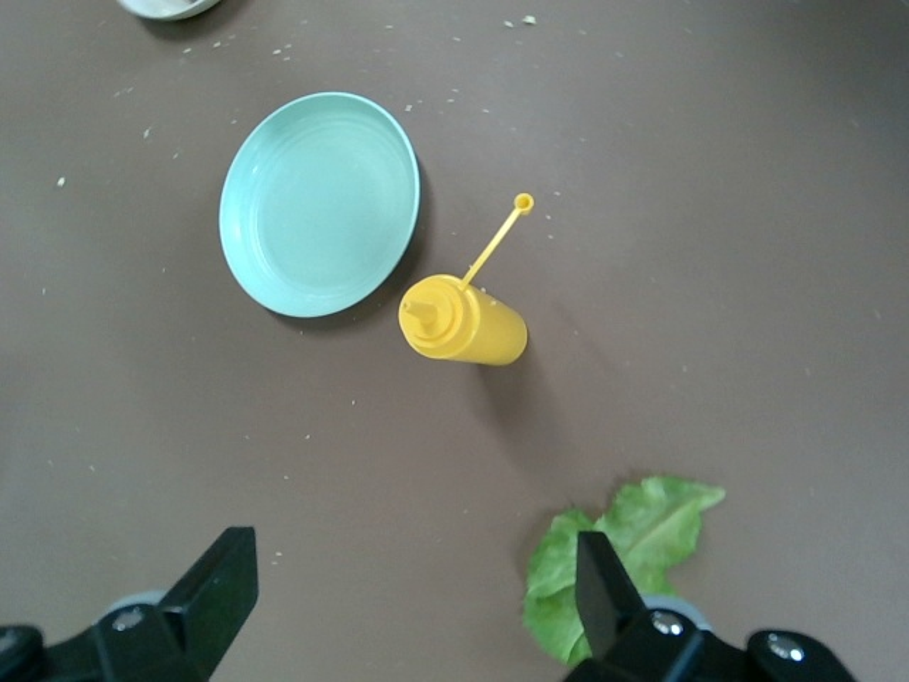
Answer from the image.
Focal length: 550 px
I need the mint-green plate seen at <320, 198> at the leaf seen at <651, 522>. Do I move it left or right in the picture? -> right
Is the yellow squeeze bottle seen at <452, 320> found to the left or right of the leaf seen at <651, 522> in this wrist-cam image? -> left
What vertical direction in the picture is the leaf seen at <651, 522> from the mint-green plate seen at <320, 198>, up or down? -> down
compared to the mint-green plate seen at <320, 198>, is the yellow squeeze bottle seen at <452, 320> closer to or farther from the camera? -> closer
